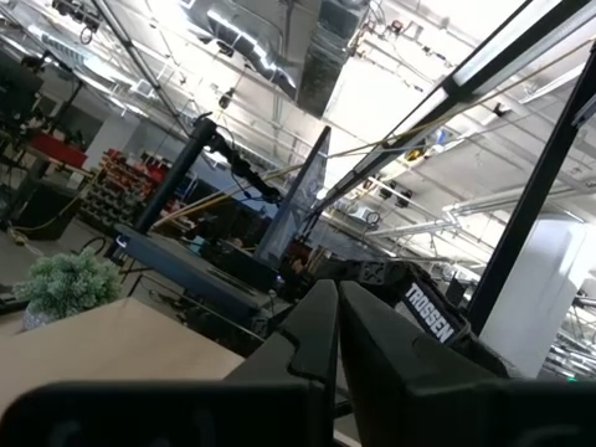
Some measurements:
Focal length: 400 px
Estimate the camera's range to pixel (137,41). Measure in cm. Answer: 397 cm
Estimate the camera's range to pixel (186,98). Measure in cm. Answer: 428 cm
Estimate the camera's range to pixel (86,169). Measure in cm. Answer: 358 cm
Estimate the camera's range to pixel (527,296). Measure in cm. Answer: 308 cm
